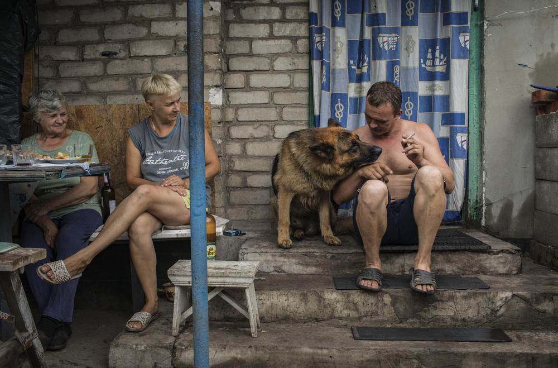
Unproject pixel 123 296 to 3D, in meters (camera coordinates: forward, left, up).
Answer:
(3.88, 1.47, -1.06)

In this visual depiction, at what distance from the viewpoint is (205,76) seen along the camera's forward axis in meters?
3.89

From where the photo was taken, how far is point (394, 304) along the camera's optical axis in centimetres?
270

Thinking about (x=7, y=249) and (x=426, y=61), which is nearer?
(x=7, y=249)

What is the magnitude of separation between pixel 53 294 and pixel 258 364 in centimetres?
147

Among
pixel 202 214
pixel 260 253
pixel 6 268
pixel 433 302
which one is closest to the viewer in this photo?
pixel 202 214

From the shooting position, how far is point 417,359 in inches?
90.8

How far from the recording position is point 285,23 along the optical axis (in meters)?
4.06

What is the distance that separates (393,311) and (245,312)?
97 cm

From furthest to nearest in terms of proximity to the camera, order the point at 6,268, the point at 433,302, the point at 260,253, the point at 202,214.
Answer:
the point at 260,253, the point at 433,302, the point at 6,268, the point at 202,214

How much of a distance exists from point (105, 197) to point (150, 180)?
0.86m

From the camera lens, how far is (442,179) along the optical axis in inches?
105

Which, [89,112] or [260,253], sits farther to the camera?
[89,112]

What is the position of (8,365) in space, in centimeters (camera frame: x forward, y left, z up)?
(249, 164, -110)

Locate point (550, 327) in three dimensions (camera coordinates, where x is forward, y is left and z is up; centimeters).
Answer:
(264, -174, -92)

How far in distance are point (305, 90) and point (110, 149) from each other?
1976 millimetres

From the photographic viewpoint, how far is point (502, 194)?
3969 mm

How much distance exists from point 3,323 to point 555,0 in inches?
202

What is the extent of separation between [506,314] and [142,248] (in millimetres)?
2405

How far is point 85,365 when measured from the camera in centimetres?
260

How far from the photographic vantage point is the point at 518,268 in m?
3.06

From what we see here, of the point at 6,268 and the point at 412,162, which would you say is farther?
the point at 412,162

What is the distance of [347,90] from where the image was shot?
3984mm
